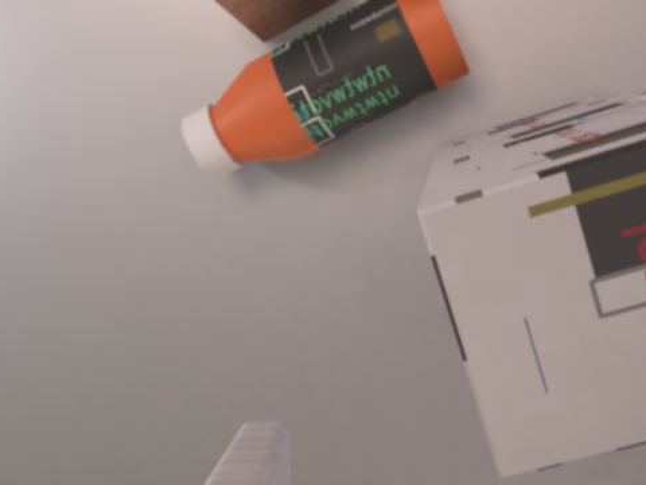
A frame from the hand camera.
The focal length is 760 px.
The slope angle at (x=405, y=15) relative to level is 21 degrees.
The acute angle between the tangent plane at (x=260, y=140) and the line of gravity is 53 degrees.
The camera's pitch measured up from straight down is 14 degrees.
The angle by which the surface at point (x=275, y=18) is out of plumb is 14 degrees.
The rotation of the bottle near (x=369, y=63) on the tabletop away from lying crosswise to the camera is 27 degrees.
